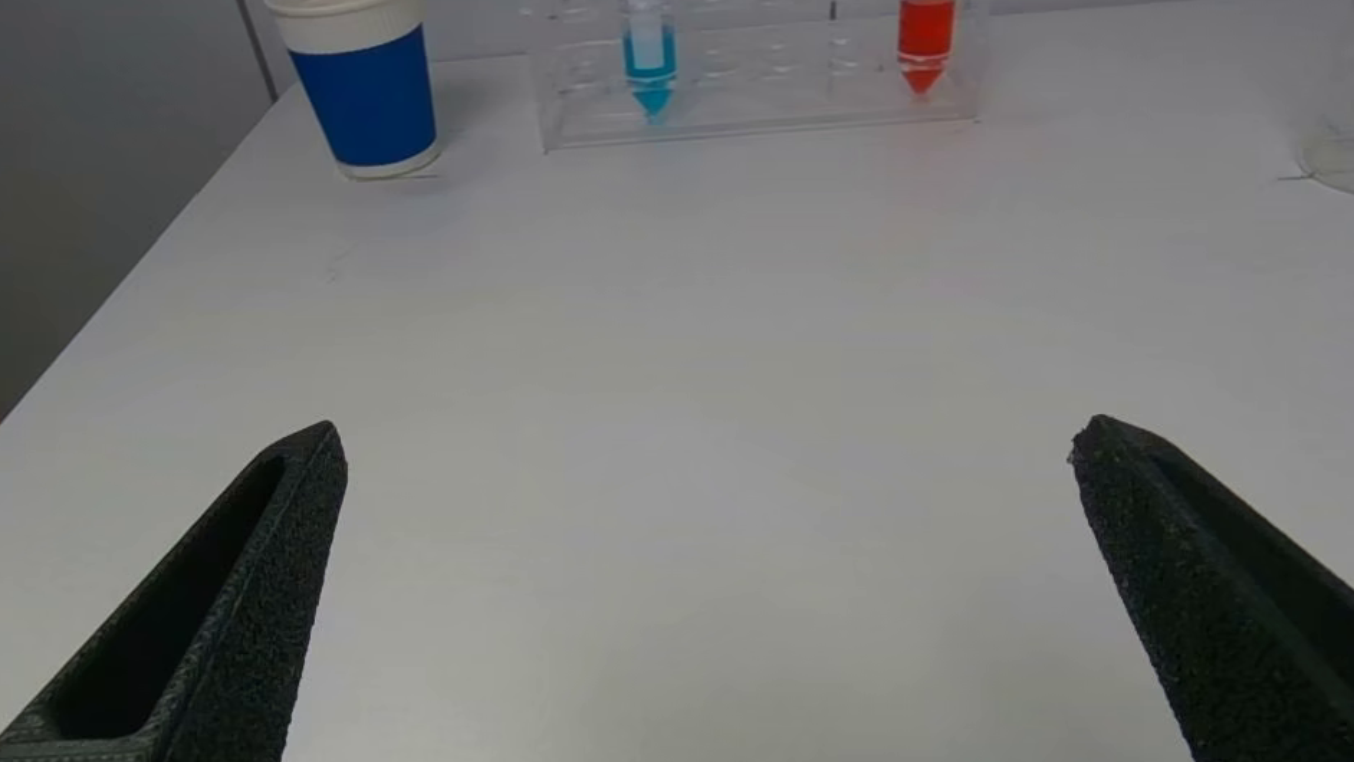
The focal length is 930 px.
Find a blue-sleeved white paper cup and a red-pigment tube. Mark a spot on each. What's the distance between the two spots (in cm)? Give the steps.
Blue-sleeved white paper cup: pixel (357, 74), depth ≈ 47.6 cm
Red-pigment tube: pixel (926, 36), depth ≈ 48.0 cm
Gap across the image ≈ 29.6 cm
Depth gap = 48.0 - 47.6 = 0.4 cm
Straight-line distance = √(gap across the image² + depth gap²) = √(29.6² + 0.4²) = 29.6 cm
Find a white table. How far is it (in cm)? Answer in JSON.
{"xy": [671, 539], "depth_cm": 28.9}
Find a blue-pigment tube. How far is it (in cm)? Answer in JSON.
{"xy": [650, 52], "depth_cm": 49.8}
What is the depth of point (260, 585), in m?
0.091
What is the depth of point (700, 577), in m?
0.277
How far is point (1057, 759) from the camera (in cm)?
22.3
